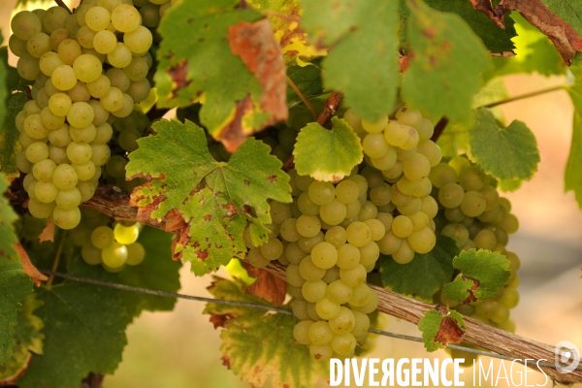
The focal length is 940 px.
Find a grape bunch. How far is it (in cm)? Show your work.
Position in the image: (327, 259)
Endpoints: (321, 181), (331, 356)
Size in the image = √((331 − 321)² + (356 − 181)²) = 175 px
True size ≈ 10.0 cm
Depth = focal length × true size / size in the image = 940 × 10.0 / 175 = 53.7 cm
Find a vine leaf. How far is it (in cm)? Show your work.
Position in the image: (206, 191)
Endpoints: (132, 152), (268, 230)
Size in the image = √((268 − 132)² + (230 − 152)²) = 157 px
True size ≈ 8.7 cm
Depth = focal length × true size / size in the image = 940 × 8.7 / 157 = 52.1 cm
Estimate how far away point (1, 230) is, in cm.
43.2
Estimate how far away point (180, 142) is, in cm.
52.6
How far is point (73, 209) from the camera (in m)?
0.52
